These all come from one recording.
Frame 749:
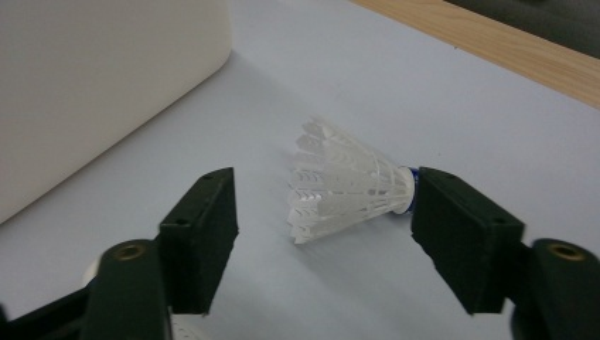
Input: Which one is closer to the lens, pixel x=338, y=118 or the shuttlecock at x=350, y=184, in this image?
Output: Between pixel x=338, y=118 and the shuttlecock at x=350, y=184, the one that comes first in depth is the shuttlecock at x=350, y=184.
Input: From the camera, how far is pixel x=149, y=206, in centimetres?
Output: The distance between the camera and pixel x=149, y=206 comes out to 18cm.
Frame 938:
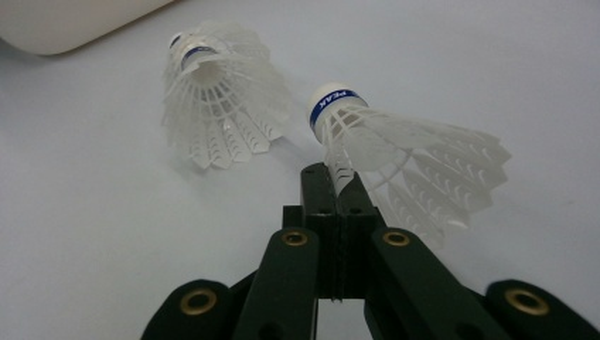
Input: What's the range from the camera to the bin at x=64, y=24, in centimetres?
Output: The distance between the lens and the bin at x=64, y=24 is 21cm.
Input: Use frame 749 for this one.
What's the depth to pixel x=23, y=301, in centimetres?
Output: The picture puts pixel x=23, y=301 at a depth of 15cm.
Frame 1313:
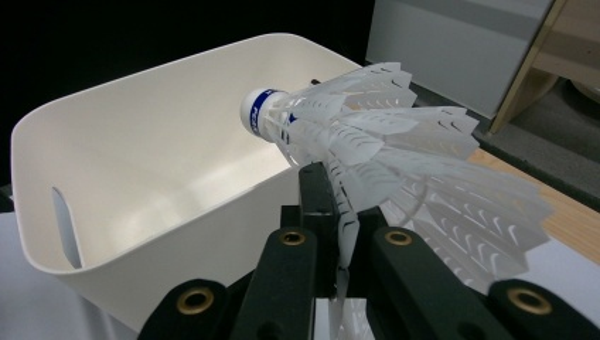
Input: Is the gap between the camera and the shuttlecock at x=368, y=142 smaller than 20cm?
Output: yes
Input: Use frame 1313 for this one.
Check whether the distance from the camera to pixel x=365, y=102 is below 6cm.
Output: no
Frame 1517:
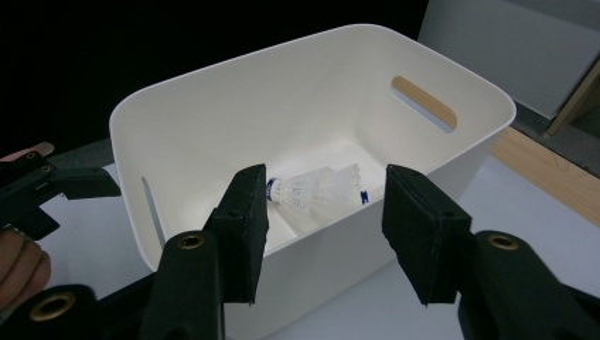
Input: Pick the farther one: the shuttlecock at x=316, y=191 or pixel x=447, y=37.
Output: When the shuttlecock at x=316, y=191 and pixel x=447, y=37 are compared by camera distance, the farther is pixel x=447, y=37.
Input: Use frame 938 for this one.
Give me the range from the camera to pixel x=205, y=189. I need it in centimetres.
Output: Pixel x=205, y=189 is at a depth of 16cm.
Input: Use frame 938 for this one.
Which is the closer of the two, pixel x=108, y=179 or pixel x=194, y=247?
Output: Between pixel x=108, y=179 and pixel x=194, y=247, the one that comes first in depth is pixel x=194, y=247.
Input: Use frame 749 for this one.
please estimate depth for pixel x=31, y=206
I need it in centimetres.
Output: The picture puts pixel x=31, y=206 at a depth of 18cm.
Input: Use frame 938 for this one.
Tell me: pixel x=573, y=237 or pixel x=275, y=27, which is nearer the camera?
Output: In the depth comparison of pixel x=573, y=237 and pixel x=275, y=27, the closer one is pixel x=573, y=237.
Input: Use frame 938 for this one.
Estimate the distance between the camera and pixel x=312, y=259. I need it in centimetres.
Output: The camera sees pixel x=312, y=259 at a depth of 6cm.
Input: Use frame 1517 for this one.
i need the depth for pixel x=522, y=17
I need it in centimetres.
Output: Measured from the camera, pixel x=522, y=17 is 112cm away.
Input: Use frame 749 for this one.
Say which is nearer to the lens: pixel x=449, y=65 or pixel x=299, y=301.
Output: Comparing pixel x=449, y=65 with pixel x=299, y=301, the nearer to the camera is pixel x=299, y=301.
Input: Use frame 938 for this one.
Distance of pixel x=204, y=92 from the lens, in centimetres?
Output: Measured from the camera, pixel x=204, y=92 is 18cm away.
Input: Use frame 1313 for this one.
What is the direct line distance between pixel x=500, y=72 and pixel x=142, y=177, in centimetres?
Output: In the real scene, pixel x=500, y=72 and pixel x=142, y=177 are separated by 136cm, point to point.
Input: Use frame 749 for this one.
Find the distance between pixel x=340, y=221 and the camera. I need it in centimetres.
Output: In camera coordinates, pixel x=340, y=221 has a depth of 16cm.
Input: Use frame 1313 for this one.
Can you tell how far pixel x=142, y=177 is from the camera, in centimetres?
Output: Relative to the camera, pixel x=142, y=177 sits at a depth of 33cm.
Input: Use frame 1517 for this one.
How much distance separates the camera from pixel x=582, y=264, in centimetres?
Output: In camera coordinates, pixel x=582, y=264 has a depth of 28cm.
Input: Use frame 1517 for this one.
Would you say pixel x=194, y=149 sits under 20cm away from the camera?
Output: no
